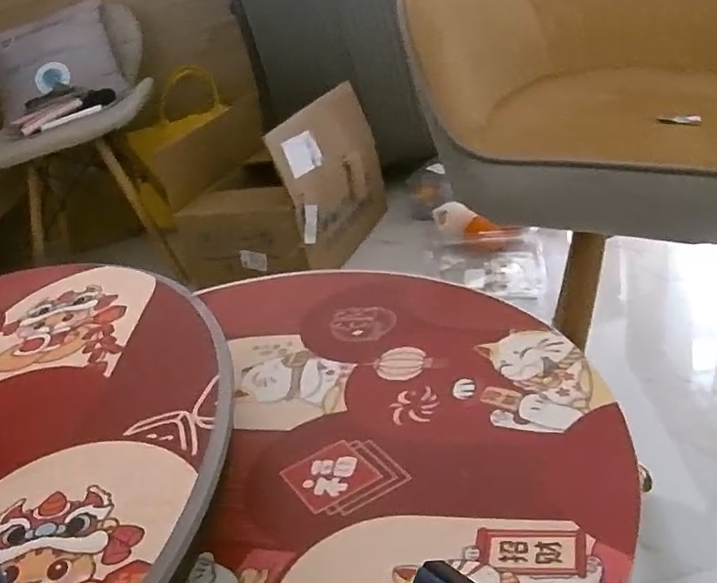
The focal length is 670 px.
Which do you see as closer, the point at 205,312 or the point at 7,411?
the point at 7,411

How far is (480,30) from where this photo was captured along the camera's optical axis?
69.6 centimetres

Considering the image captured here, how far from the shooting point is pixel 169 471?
0.30 meters

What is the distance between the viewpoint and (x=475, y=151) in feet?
2.04

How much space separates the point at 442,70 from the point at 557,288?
2.296ft

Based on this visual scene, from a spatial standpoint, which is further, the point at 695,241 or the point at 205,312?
the point at 695,241

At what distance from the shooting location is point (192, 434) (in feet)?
1.06

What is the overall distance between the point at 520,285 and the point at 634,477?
3.121 feet

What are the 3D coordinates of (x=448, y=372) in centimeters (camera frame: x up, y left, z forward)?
(-5.0, -5.8, 43.4)

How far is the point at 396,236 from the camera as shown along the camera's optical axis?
5.097 feet

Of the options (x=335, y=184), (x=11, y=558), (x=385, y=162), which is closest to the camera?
(x=11, y=558)

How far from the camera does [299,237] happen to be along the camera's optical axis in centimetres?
136.8

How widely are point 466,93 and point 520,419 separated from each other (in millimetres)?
372

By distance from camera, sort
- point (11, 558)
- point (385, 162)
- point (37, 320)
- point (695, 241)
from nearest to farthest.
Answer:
point (11, 558) < point (37, 320) < point (695, 241) < point (385, 162)

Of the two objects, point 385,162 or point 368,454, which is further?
point 385,162

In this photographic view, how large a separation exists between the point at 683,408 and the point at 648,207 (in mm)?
494

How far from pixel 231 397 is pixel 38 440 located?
11.2 centimetres

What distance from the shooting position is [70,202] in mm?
1657

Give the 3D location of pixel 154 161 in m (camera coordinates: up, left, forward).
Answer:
(0.290, 0.429, 1.412)

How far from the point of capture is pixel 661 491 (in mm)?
795

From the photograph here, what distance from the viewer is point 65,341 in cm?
44.3

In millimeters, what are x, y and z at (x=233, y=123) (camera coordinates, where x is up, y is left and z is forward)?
(423, 296, 1643)

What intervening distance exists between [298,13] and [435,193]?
0.56 m
